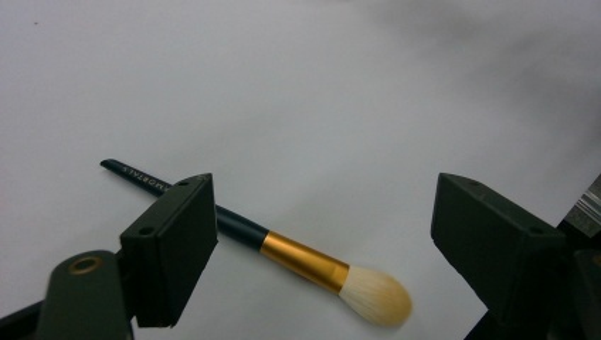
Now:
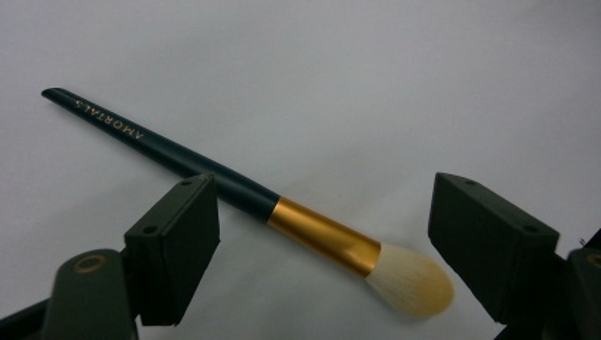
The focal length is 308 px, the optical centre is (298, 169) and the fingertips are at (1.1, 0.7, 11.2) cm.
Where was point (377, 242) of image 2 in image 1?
[346, 264]
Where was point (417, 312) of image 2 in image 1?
[382, 320]
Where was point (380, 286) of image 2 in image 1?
[350, 298]
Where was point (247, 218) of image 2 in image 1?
[244, 248]
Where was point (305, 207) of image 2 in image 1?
[289, 238]
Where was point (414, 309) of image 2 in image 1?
[379, 316]
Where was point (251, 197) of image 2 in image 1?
[247, 231]
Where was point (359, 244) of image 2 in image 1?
[332, 265]
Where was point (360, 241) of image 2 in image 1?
[333, 263]
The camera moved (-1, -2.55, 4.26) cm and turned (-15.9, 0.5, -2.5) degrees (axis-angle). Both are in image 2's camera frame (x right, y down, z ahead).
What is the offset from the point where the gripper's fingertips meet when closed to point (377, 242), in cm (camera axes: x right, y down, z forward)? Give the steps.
Same point in image 1: (346, 264)
Lens distortion: small
Without the rotation = (346, 264) rotated by (15.9, -0.5, 2.5) degrees = (339, 177)
Disparity in y = 177 - 242 = -65 px
Pixels from centre = 177 - 169 = 8 px
Depth = (focal length * move down - pixels from centre * move ahead) / disparity = (308 * (-2.55) - 8 * 4.26) / (-65) = (-785.4 - 34.08) / (-65) = -819.48 / (-65) = 12.6 cm
Right of the camera = (x - centre x) * depth / focal length = (377 - 298) * 12.6 / 308 = 3.2 cm
Down from the camera = (y - centre y) * depth / focal length = (242 - 169) * 12.6 / 308 = 3.0 cm
From the fingertips = (right, down, depth) - fingertips = (3.2, 3.0, 12.6) - (1.1, 0.7, 11.2) = (2.1, 2.3, 1.4) cm
Would closing now pinch that exact spot? no
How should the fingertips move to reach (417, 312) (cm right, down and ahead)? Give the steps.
Same point in image 1: (382, 320)
Lens distortion: small
Without the rotation = (382, 320) rotated by (15.9, -0.5, 2.5) degrees = (367, 227)
Disparity in y = 227 - 312 = -85 px
Pixels from centre = 227 - 169 = 58 px
Depth = (focal length * move down - pixels from centre * move ahead) / disparity = (308 * (-2.55) - 58 * 4.26) / (-85) = (-785.4 - 247.08) / (-85) = -1032.48 / (-85) = 12.1 cm
Right of the camera = (x - centre x) * depth / focal length = (417 - 298) * 12.1 / 308 = 4.7 cm
Down from the camera = (y - centre y) * depth / focal length = (312 - 169) * 12.1 / 308 = 5.6 cm
From the fingertips = (right, down, depth) - fingertips = (4.7, 5.6, 12.1) - (1.1, 0.7, 11.2) = (3.6, 4.9, 0.9) cm
Would closing now pinch that exact spot? no
